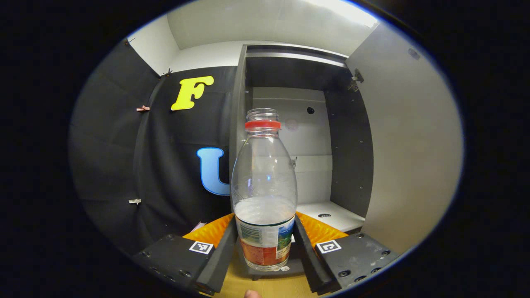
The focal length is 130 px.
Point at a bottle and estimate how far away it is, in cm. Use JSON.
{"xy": [265, 194], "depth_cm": 9.5}
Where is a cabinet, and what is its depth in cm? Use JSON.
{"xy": [298, 136], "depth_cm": 56.5}
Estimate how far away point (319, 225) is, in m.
0.10
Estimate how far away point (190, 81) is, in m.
0.74
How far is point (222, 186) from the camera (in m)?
0.67
